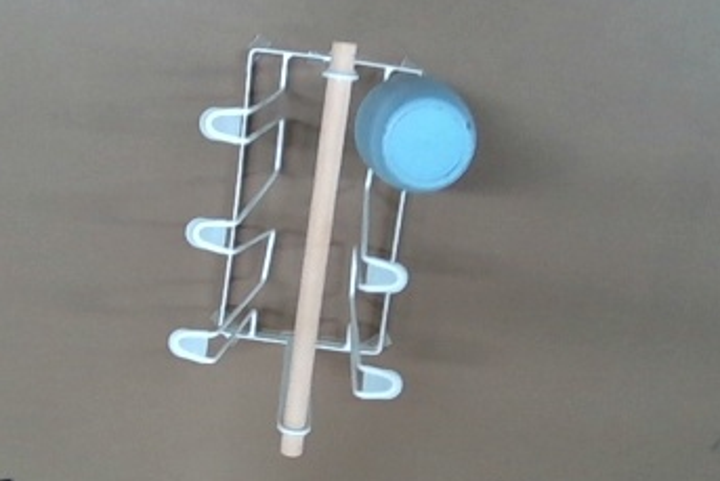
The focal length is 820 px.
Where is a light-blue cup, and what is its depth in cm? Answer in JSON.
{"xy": [414, 127], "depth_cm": 46.6}
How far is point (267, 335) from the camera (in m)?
0.660
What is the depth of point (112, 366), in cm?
67.8
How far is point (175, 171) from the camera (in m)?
0.639
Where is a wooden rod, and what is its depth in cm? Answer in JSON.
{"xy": [339, 74], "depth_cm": 44.6}
